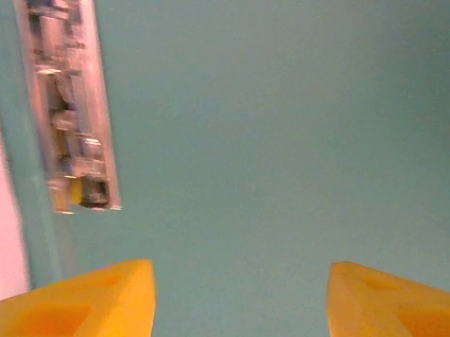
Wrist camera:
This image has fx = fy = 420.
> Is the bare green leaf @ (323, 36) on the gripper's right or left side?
Right.
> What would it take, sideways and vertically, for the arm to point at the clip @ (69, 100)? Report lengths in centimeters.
Left: 7.7 cm, then up: 0.1 cm.
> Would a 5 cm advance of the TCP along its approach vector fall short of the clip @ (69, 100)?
Yep.
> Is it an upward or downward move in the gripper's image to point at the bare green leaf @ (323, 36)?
Up.
